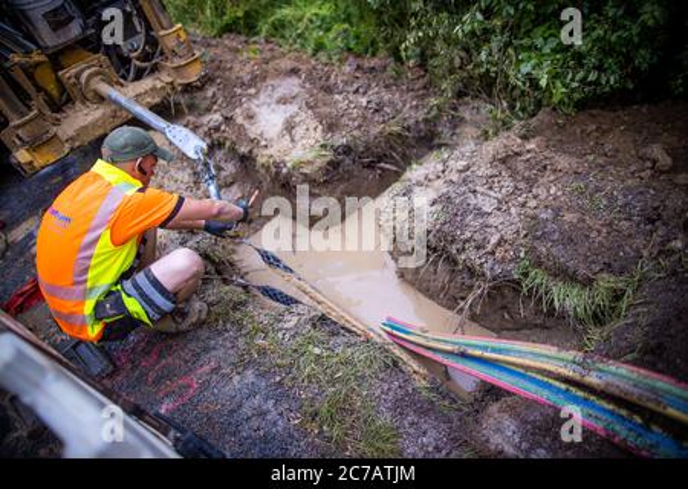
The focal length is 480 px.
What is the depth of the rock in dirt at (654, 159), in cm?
298.9
